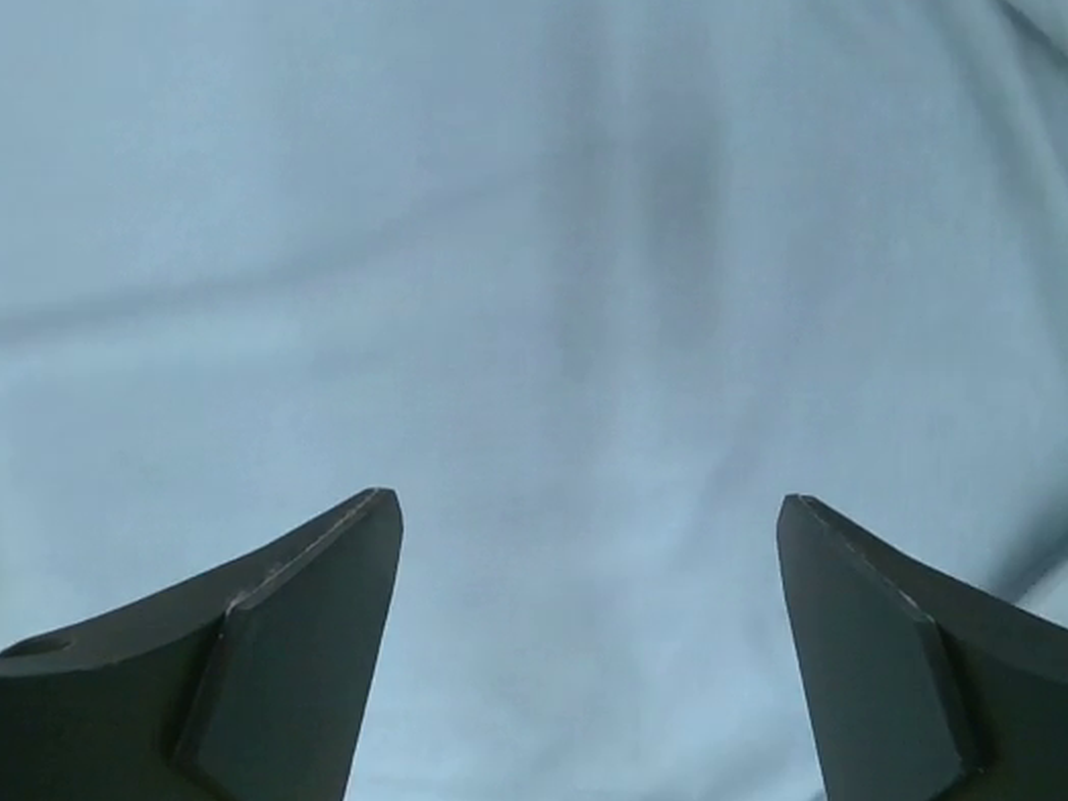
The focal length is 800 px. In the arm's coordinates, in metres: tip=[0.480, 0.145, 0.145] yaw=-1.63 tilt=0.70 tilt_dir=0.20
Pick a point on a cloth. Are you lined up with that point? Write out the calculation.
Cloth: at (598, 239)
Going straight down, the gripper lands at: (670, 392)
Gap right in the picture ≈ -0.025 m
Gap up in the picture ≈ 0.051 m
Picture right, in the arm's axes = (cos(yaw), sin(yaw)) = (cos(-1.63), sin(-1.63)) = (-0.059, -0.998)
Picture up, in the arm's axes = (-sin(yaw), cos(yaw)) = (0.998, -0.059)
Move = gap right × picture right + gap up × picture up = -0.025 × (-0.059, -0.998) + 0.051 × (0.998, -0.059) = (0.052, 0.022) m
New position = tip + move = (0.480, 0.145) + (0.052, 0.022) = (0.532, 0.167) m
Distance to move = √(0.052² + 0.022²) = 0.056 m
Lined up (within 0.02 m)? 0.056 ≥ 0.02, so no
